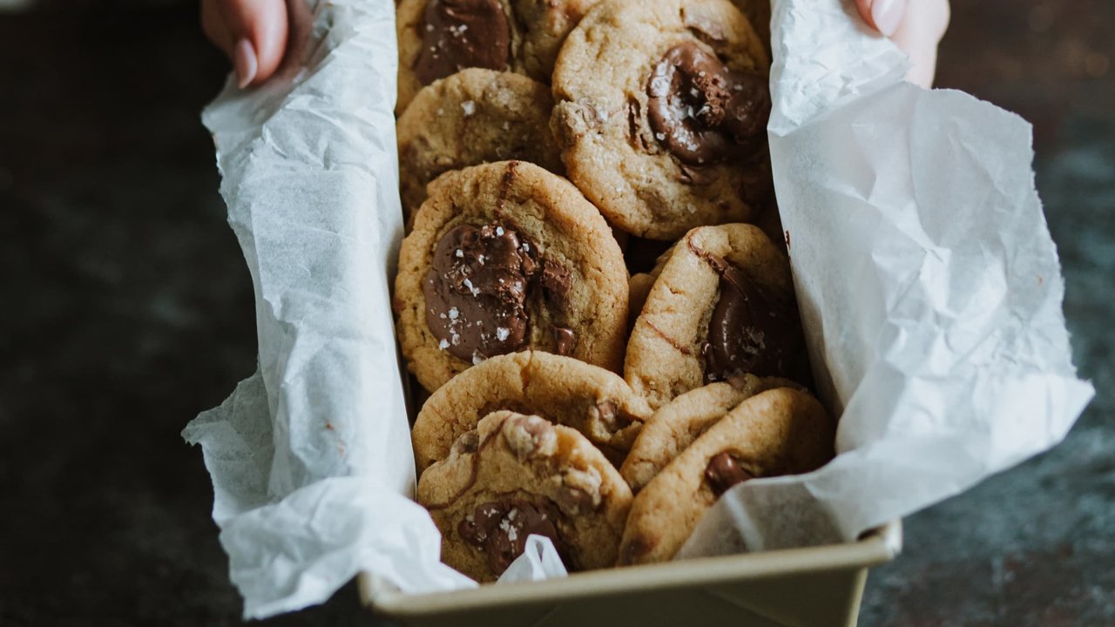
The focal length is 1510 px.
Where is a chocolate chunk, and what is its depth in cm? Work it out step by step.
Position in the image: (489, 290)
Opposite edges: (430, 332), (538, 253)
Apparent span = √((538 - 430)² + (332 - 253)²) = 134 px
Real span ≈ 4.5 cm
Distance = focal length × real span / apparent span = 1510 × 4.5 / 134 = 50.7 cm
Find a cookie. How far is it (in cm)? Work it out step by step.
Position in the image: (530, 395)
Opposite edges: (422, 408), (642, 400)
Apparent span = √((642 - 422)² + (408 - 400)²) = 220 px
Real span ≈ 7.0 cm
Distance = focal length × real span / apparent span = 1510 × 7.0 / 220 = 48.0 cm
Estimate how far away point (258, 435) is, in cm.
49.5
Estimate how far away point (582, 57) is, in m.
0.536
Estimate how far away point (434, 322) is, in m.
0.515
